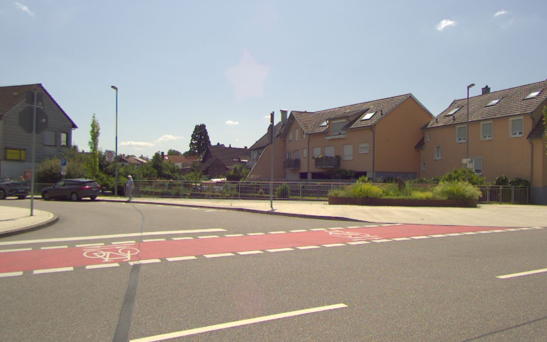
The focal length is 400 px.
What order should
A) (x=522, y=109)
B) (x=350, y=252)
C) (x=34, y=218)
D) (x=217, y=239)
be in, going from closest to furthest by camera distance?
(x=350, y=252)
(x=217, y=239)
(x=34, y=218)
(x=522, y=109)

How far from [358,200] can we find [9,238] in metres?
14.5

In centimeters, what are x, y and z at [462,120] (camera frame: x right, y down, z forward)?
(1698, -432, 3637)

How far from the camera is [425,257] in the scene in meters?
7.37

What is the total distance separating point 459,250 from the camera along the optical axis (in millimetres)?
8296

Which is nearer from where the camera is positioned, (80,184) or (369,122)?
(80,184)

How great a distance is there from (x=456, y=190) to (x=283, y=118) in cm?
4493

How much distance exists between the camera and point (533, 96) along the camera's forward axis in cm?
3193

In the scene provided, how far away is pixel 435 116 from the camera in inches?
1608

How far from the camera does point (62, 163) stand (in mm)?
32136

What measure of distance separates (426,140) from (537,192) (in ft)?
38.9

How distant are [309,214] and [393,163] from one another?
93.6ft

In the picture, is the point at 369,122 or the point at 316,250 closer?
the point at 316,250

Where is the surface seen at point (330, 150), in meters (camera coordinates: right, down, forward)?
(6.46, -2.21, 45.50)

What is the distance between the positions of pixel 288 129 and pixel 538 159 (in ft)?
103

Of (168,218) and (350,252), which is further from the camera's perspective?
(168,218)

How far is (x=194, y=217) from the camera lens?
1361cm

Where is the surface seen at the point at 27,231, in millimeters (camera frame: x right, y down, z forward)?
(-6259, 1475, 9988)

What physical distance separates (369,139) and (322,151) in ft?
23.3

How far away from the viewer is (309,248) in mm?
8105

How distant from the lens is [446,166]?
3806cm

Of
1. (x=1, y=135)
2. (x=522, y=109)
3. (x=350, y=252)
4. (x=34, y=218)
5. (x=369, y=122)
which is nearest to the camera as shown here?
(x=350, y=252)

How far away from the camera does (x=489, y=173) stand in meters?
33.8
